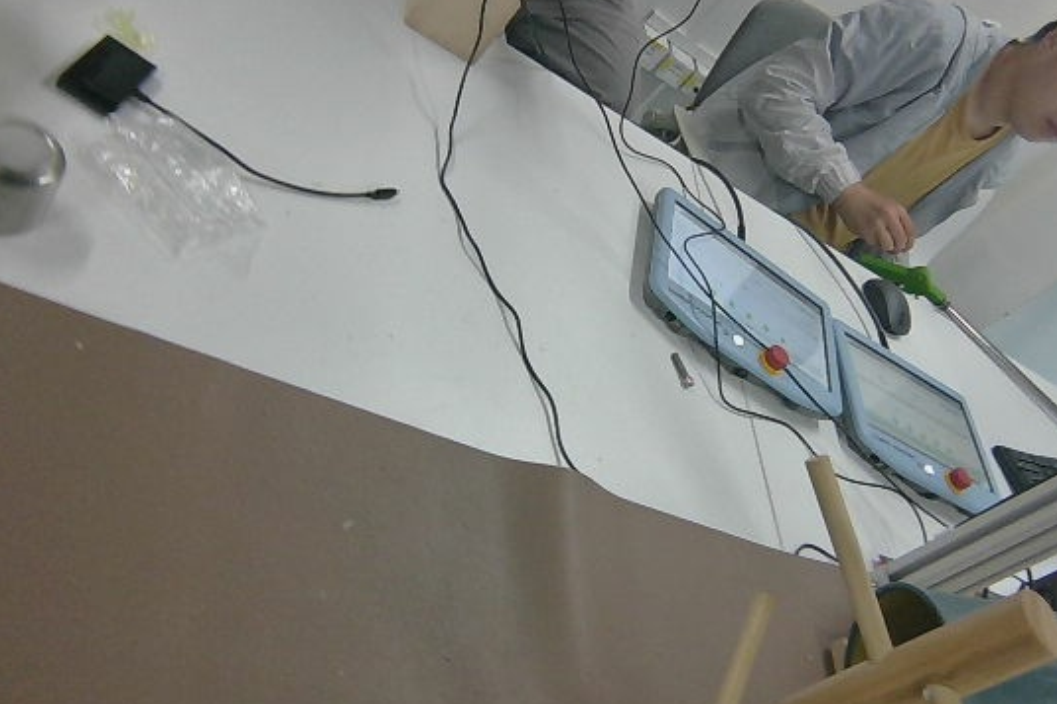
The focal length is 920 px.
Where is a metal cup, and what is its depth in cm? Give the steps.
Position in the image: (16, 174)
Opposite edges: (23, 119), (23, 229)
Size in the image = 229 − 119 = 110 px
Physical size ≈ 7.1 cm
Depth = focal length × physical size ÷ size in the image = 920 × 7.1 ÷ 110 = 59.4 cm
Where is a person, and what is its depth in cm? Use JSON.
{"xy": [947, 109], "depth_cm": 165.9}
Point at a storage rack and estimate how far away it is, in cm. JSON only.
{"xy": [908, 683], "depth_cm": 33.4}
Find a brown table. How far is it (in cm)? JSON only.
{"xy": [279, 582], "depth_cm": 45.8}
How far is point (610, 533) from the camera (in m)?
0.628
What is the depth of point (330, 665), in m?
0.451
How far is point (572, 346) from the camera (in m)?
0.906
